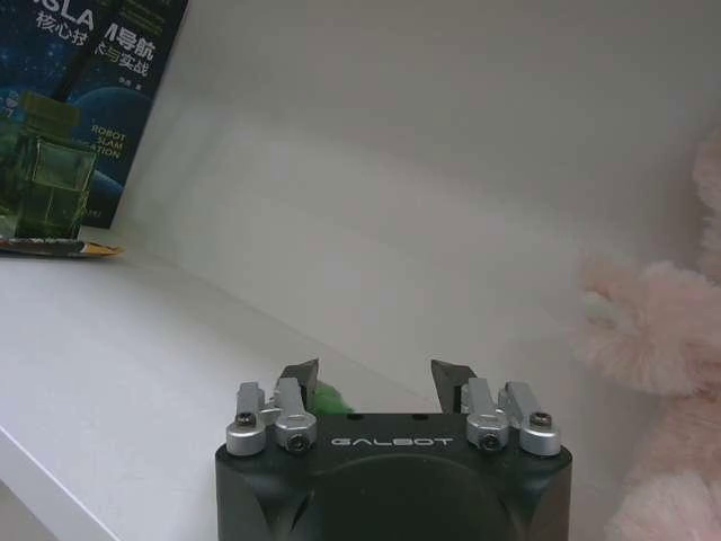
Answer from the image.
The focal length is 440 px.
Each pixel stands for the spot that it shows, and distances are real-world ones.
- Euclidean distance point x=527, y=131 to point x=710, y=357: 23.3 cm
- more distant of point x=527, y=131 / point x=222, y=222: point x=222, y=222
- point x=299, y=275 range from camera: 46.5 cm
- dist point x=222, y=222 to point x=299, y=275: 12.6 cm
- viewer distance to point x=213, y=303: 38.3 cm
